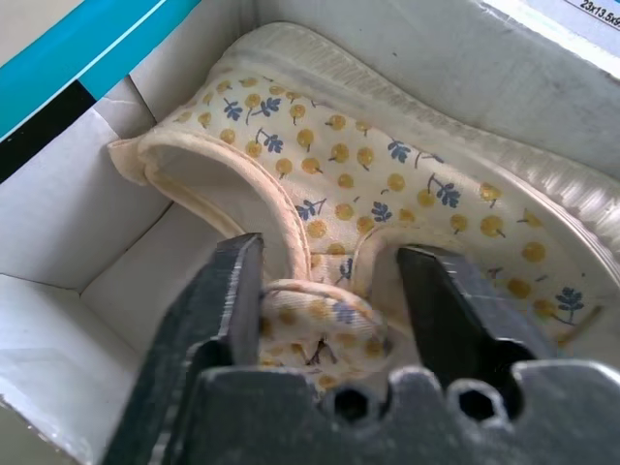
Prompt: Any idea how far the spot at (543,196) is from the spot at (572,233), in centimetres?
Response: ~1.1 cm

Prompt: Which object, the spot at (330,253) or the spot at (165,405), has more distance to the camera?
Response: the spot at (330,253)

Prompt: between the spot at (219,254) and the spot at (388,117) which is further from camera
Response: the spot at (388,117)

Prompt: If I'm looking through this camera, how far away is the spot at (572,233), in centimetres?
Response: ~9.3 cm

Prompt: At what distance from the camera does the spot at (573,65) appear, in centimetres?
Response: ~8.1 cm

Prompt: Say whether the spot at (543,196) is located less than 20 cm from the camera that shot this. Reply YES or NO.
Response: YES

